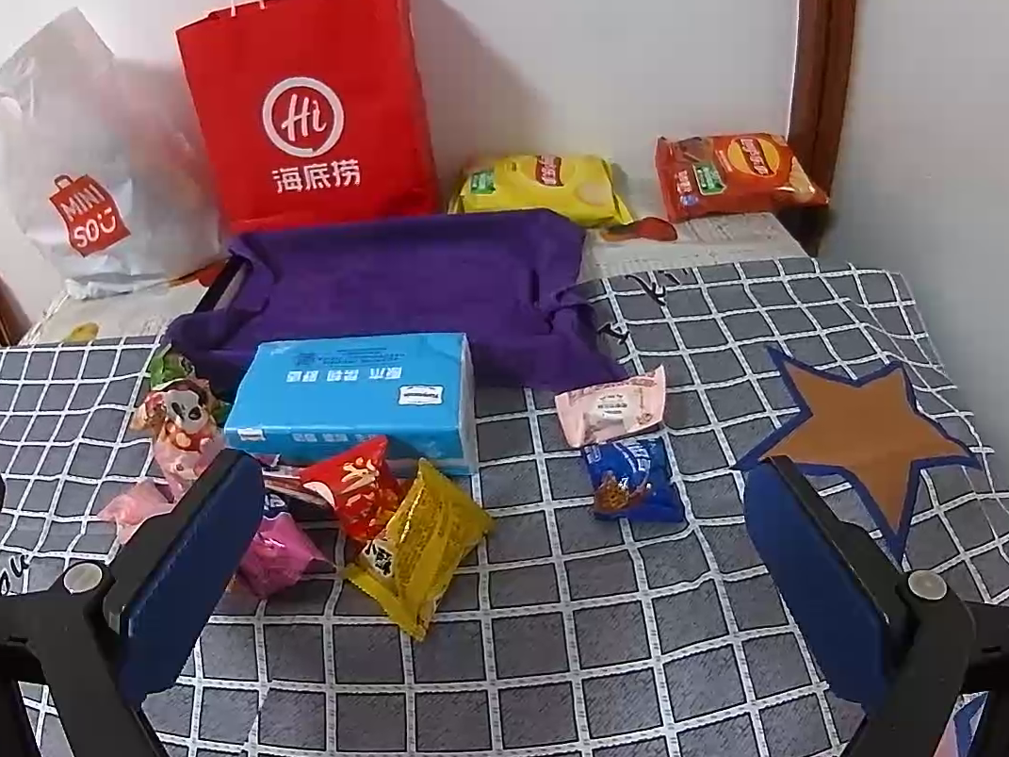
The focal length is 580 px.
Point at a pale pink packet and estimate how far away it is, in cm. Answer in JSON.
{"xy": [610, 408], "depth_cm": 37.0}
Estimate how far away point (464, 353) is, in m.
0.382
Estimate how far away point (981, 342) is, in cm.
39.8
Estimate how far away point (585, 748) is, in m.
0.215
